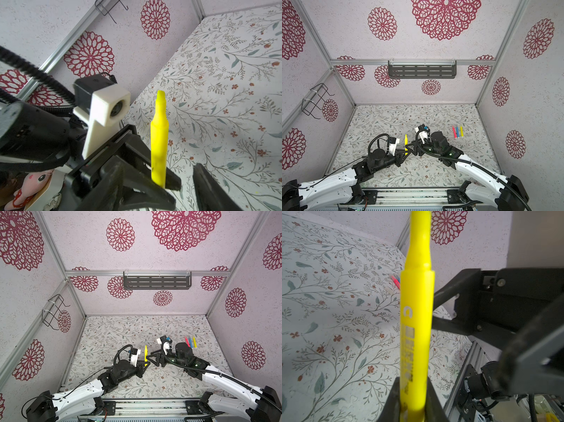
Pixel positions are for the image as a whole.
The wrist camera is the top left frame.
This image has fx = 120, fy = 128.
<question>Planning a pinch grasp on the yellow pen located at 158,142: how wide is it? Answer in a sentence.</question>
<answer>From the image, the width of the yellow pen located at 158,142 is estimated at 15 millimeters.</answer>
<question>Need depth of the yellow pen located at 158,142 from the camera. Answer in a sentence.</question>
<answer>In camera coordinates, the yellow pen located at 158,142 has a depth of 98 millimeters.</answer>
